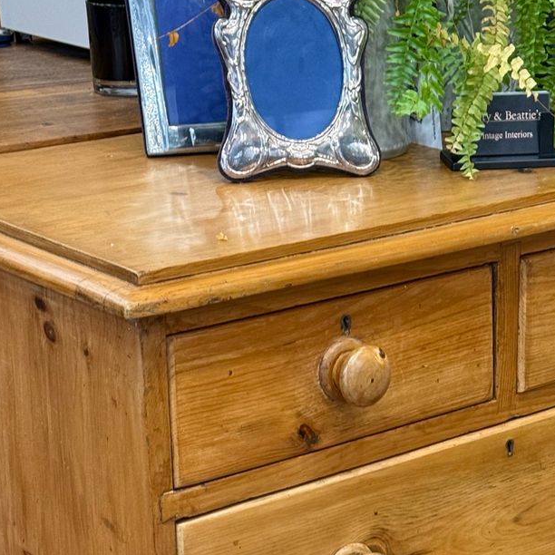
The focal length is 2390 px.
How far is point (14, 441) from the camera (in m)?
2.147
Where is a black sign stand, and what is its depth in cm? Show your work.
Position in the image: (514, 134)
Opposite edges: (449, 167), (553, 115)
Apparent size = √((553 − 449)² + (167 − 115)²) = 116 px
True size ≈ 11.1 cm
Distance from the camera = focal length × true size / apparent size = 2390 × 11.1 / 116 = 228.7 cm
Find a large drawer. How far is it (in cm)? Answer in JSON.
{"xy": [455, 528], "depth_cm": 223.9}
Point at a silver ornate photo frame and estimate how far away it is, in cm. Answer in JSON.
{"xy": [180, 38], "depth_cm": 222.7}
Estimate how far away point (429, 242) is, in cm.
208.4
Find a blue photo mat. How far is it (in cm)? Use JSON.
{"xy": [188, 44], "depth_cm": 223.4}
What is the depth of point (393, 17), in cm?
222.5
